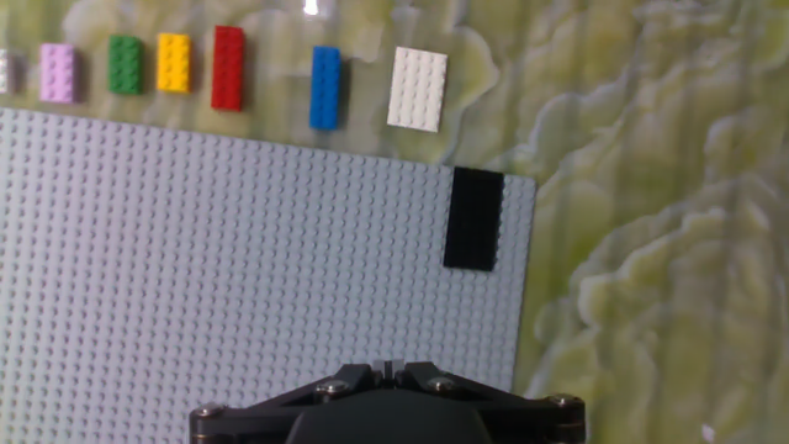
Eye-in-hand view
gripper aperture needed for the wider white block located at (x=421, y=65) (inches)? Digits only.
1.2
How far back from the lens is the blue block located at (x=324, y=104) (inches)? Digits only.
13.1
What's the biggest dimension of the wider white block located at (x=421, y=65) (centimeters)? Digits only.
4.8
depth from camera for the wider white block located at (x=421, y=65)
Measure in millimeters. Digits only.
347
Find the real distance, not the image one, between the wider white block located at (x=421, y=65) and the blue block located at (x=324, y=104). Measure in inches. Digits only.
2.6
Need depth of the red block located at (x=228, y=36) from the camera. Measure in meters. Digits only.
0.324
